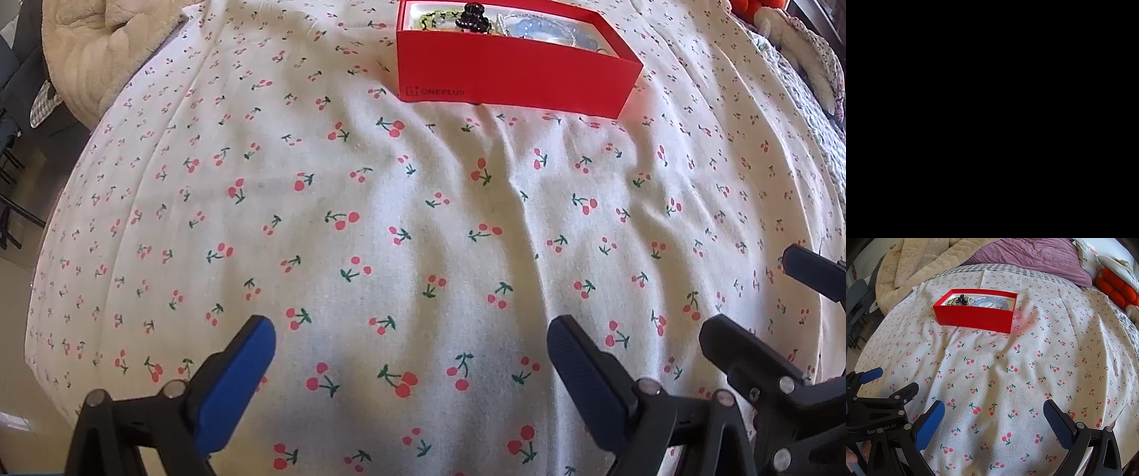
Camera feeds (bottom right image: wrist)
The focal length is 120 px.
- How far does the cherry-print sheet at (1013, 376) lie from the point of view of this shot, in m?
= 0.184
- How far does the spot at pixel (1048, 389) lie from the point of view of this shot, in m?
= 0.165
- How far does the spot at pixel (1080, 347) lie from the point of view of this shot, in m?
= 0.218
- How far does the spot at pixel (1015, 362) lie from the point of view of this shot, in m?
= 0.196
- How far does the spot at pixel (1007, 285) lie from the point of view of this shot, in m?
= 0.363
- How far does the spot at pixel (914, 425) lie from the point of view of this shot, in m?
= 0.060
